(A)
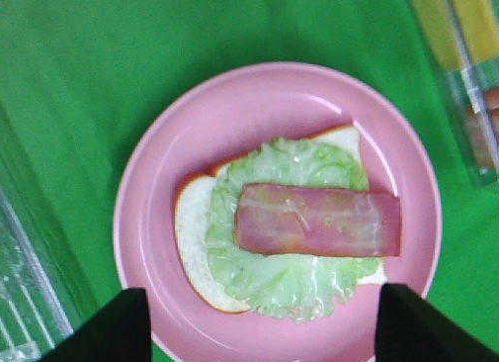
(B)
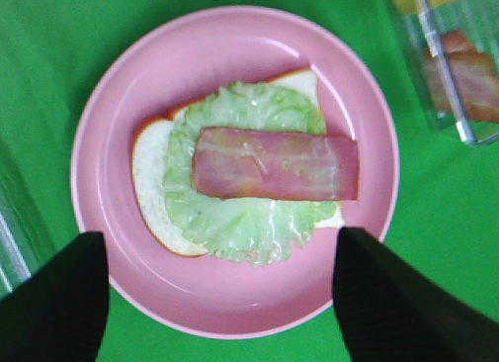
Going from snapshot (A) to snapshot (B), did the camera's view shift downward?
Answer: yes
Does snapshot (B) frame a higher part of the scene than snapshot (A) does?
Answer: no
